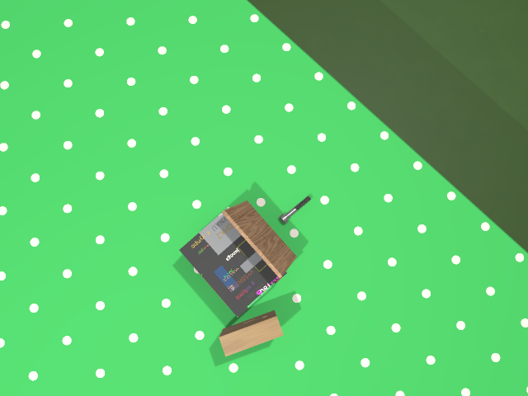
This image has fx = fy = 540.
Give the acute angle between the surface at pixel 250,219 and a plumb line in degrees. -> About 18 degrees
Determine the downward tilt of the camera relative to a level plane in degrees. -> About 84 degrees
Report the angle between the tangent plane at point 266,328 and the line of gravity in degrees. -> About 90 degrees
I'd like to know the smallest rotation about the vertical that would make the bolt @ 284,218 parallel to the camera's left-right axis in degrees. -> About 40 degrees
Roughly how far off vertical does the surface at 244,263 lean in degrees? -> About 90 degrees
